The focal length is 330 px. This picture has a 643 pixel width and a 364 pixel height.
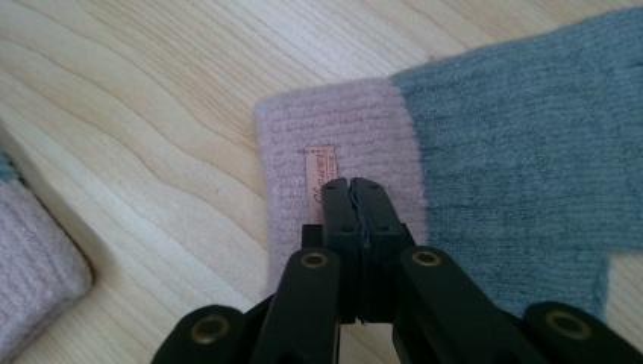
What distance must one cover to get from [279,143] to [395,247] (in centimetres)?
7.0

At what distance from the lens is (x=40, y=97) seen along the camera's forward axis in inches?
5.40

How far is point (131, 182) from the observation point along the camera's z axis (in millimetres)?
131

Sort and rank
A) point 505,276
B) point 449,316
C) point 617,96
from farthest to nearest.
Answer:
point 617,96
point 505,276
point 449,316

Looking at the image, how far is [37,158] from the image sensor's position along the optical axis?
5.27 inches

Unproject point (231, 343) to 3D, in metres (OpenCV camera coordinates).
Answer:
(-0.014, 0.026, 0.052)

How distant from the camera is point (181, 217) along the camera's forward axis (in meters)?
0.13

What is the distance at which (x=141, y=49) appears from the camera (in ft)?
0.45

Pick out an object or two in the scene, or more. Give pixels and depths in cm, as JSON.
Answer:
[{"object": "small label", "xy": [320, 163], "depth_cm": 11.0}]

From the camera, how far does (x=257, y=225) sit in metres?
0.13

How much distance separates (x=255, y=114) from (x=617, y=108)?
13.4 cm

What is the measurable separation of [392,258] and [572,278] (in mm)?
67

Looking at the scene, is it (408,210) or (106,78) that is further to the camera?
(106,78)

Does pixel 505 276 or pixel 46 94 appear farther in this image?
pixel 46 94

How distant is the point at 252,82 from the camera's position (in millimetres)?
133

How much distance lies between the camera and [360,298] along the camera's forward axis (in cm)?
7.8

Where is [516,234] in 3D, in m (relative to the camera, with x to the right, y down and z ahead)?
(0.061, 0.016, 0.103)

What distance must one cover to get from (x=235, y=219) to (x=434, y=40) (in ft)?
0.35
